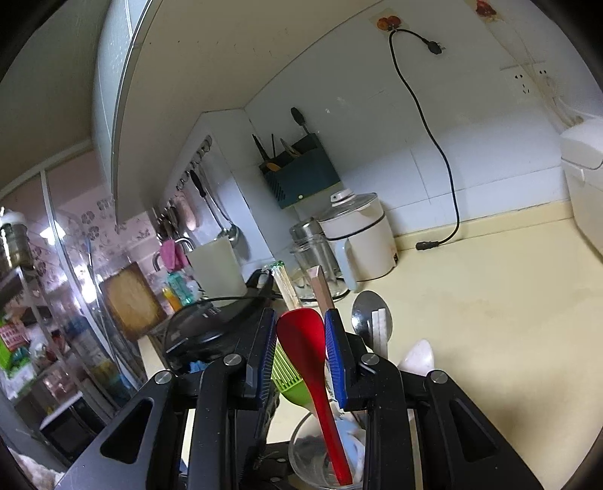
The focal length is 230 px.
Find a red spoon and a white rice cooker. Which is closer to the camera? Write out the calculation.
Red spoon: at (300, 329), depth ≈ 12.3 cm
White rice cooker: at (357, 228), depth ≈ 51.6 cm
Depths: 12.3 < 51.6
Answer: red spoon
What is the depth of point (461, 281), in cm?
36.4
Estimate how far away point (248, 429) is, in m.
0.115
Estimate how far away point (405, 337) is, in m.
0.326
